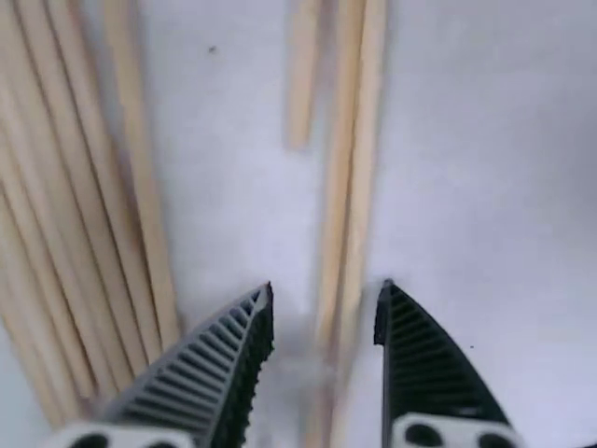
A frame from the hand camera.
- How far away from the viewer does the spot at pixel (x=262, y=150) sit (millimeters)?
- 110 millimeters
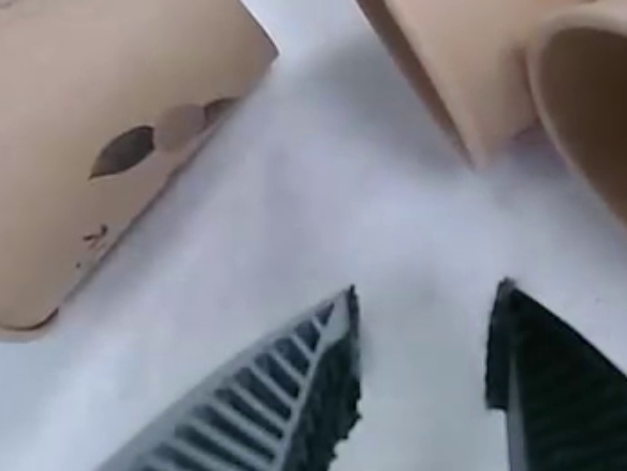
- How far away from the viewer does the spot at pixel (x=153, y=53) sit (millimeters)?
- 157 millimeters
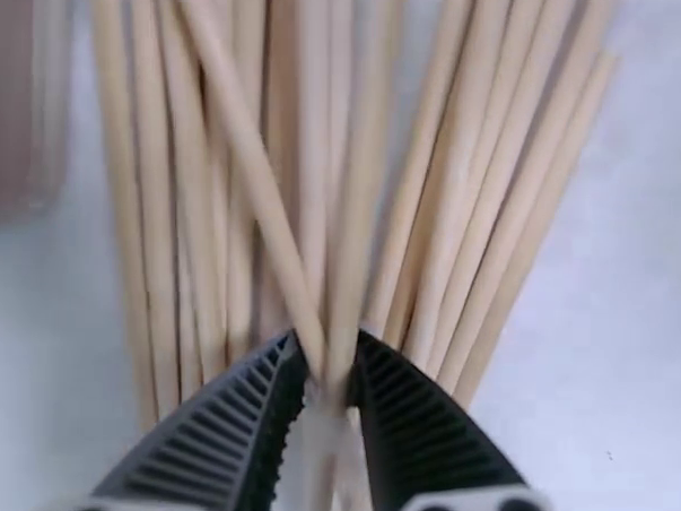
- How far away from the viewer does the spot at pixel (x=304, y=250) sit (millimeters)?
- 118 millimeters
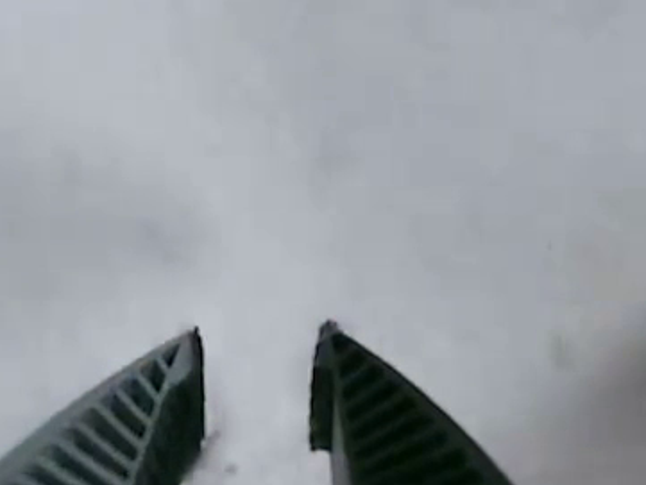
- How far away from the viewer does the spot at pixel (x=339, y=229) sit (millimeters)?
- 155 millimeters
